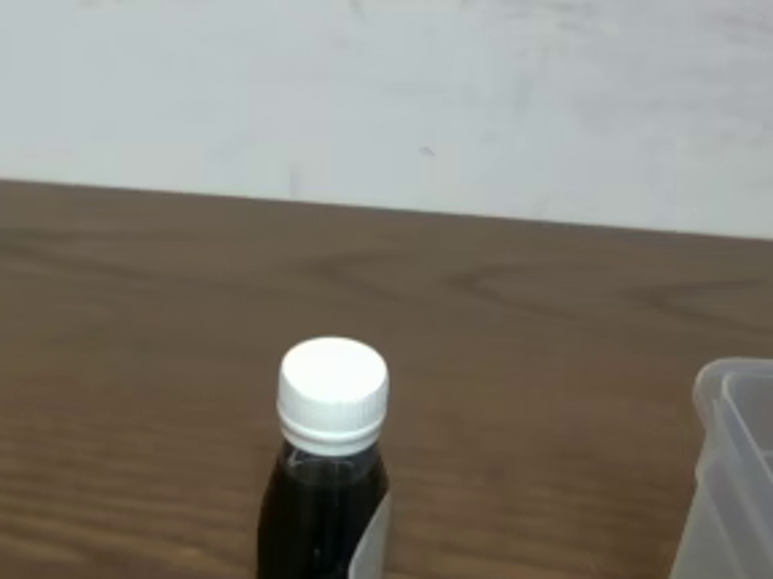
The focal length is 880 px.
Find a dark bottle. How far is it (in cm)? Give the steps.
Location: (328, 502)
Edge pixels: (264, 506), (386, 521)
Span in the image = √((386 − 264)² + (521 − 506)²) = 123 px
Actual span ≈ 3.6 cm
Distance from the camera = focal length × actual span / span in the image = 880 × 3.6 / 123 = 25.8 cm
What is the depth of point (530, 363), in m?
0.455
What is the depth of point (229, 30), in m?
0.553
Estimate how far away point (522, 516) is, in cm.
35.7
